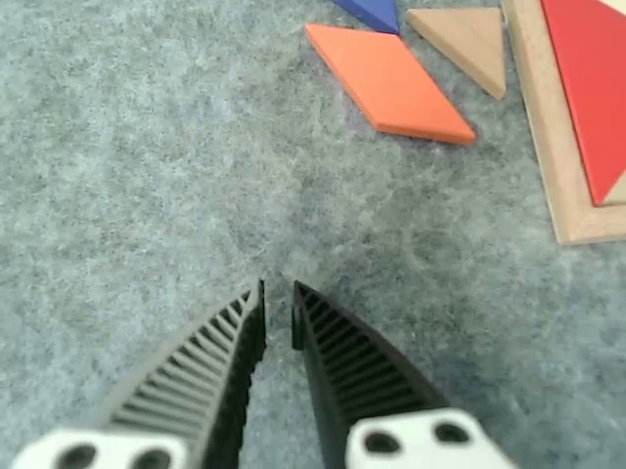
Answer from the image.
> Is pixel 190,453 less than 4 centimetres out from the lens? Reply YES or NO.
NO
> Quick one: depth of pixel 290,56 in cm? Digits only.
16.6
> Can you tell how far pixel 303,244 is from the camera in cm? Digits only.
14.9
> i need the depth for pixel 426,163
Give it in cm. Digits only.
15.3
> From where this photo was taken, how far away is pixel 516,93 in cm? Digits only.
15.9
